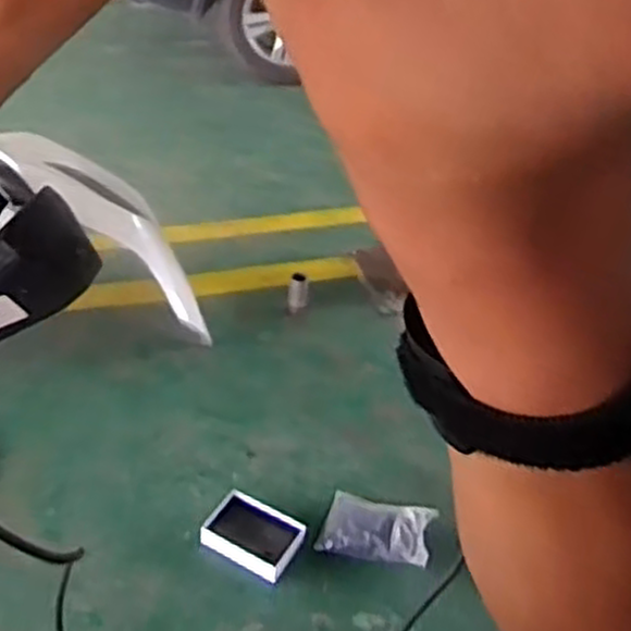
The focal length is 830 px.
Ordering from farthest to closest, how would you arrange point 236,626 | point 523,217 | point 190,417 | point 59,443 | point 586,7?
point 190,417, point 59,443, point 236,626, point 523,217, point 586,7

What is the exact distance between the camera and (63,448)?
1.92 metres

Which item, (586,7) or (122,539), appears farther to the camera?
(122,539)

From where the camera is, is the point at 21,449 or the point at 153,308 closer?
the point at 21,449

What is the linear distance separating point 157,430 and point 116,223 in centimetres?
64.0

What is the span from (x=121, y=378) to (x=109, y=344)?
0.10 m

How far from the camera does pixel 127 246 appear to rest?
2.34 m

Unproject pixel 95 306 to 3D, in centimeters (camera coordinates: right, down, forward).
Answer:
(-62.2, -2.5, 229.1)

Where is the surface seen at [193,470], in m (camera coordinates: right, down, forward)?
(-0.307, 0.385, 2.075)

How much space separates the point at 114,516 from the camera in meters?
1.81

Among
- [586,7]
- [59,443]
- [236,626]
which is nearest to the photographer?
[586,7]

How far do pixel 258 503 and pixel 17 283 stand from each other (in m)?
1.75

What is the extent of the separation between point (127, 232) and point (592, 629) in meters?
2.21

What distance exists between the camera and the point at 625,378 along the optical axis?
0.645 ft

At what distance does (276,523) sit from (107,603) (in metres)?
0.40

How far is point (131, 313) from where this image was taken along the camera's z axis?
230.3 centimetres

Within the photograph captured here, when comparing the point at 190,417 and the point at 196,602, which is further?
the point at 190,417

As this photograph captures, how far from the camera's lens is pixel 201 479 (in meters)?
2.05

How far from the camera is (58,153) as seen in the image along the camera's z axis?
2.53 m

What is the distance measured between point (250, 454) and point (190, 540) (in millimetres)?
283

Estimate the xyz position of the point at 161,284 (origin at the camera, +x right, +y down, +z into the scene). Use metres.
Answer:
(-0.425, -0.085, 2.255)

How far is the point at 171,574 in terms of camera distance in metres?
1.73

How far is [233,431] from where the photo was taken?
2111 millimetres
